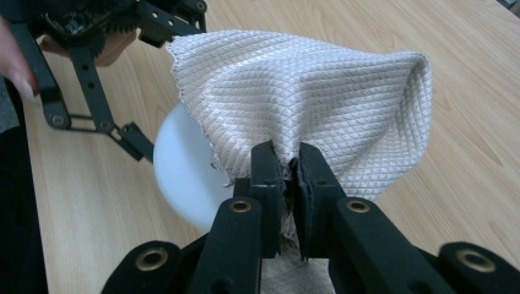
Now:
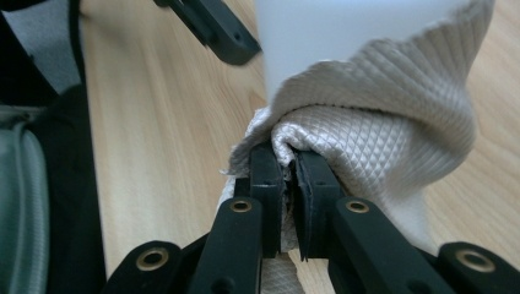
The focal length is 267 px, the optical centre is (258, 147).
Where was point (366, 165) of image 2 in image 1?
hidden
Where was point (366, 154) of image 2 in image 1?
hidden
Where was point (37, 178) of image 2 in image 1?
out of view
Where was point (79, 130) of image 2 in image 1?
[19, 182]
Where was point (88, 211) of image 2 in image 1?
[32, 264]
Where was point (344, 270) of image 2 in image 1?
on the gripper
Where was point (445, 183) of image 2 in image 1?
hidden
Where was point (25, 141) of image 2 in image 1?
out of view
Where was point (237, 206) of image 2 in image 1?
on the gripper
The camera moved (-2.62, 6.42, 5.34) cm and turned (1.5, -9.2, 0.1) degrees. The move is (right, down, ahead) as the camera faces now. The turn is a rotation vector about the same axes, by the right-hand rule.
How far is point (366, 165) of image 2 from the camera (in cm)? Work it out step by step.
Same point in image 1: hidden, so can't triangulate
Depth by eye ≈ 9.1 cm
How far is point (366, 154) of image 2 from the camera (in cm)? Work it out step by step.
Same point in image 1: hidden, so can't triangulate
Depth by eye ≈ 9.1 cm
